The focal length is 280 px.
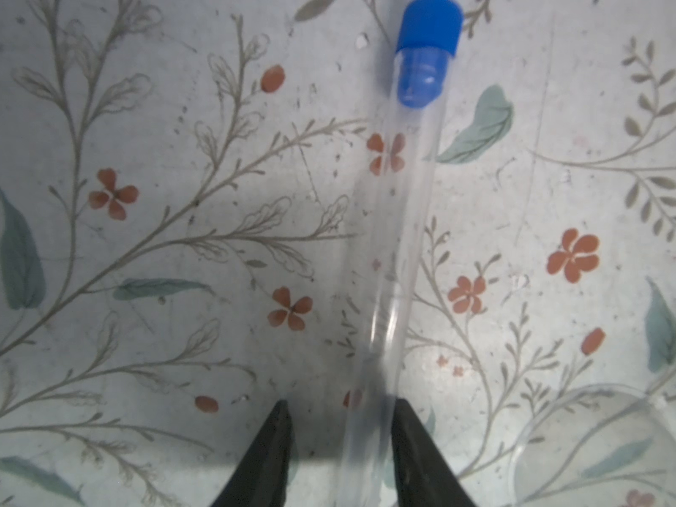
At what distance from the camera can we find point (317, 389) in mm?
97

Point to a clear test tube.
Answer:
[399, 228]

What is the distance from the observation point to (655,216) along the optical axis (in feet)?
0.297

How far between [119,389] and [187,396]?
22 mm

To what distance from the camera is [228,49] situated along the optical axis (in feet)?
0.270

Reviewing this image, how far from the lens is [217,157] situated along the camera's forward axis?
0.283 ft

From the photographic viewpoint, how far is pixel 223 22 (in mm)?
81

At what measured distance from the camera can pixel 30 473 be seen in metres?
0.100

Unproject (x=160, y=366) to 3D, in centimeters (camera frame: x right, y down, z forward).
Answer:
(-5.9, 3.5, 9.5)

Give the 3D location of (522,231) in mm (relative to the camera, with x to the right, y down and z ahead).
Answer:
(59, -7, 91)

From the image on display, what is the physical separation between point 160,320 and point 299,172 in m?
0.063

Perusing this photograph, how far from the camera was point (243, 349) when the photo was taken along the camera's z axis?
9.4 cm

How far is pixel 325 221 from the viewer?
0.089 m

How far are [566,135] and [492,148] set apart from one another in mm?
23

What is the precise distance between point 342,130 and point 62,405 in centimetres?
12.5
